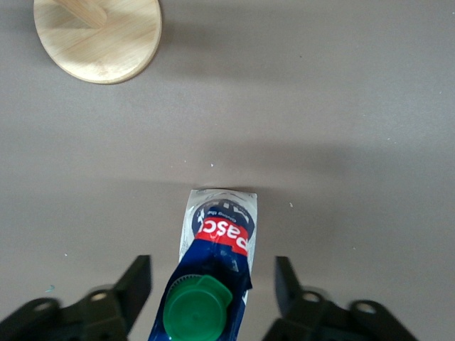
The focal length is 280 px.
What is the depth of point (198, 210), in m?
0.20
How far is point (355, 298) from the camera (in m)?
0.34
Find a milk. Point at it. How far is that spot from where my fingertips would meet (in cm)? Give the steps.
Where the fingertips would meet: pixel (212, 277), depth ≈ 16.4 cm
Milk: pixel (217, 256), depth ≈ 14.2 cm
Ahead = object depth - fingertip depth = 14.2 - 16.4 = -2.2 cm
Right of the fingertips ≈ 0.4 cm
Down from the fingertips ≈ -1.9 cm
Total distance = sqrt(ahead^2 + right^2 + down^2) = sqrt((-2.2)^2 + 0.4^2 + (-1.9)^2) = 2.9 cm
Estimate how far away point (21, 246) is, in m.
0.33
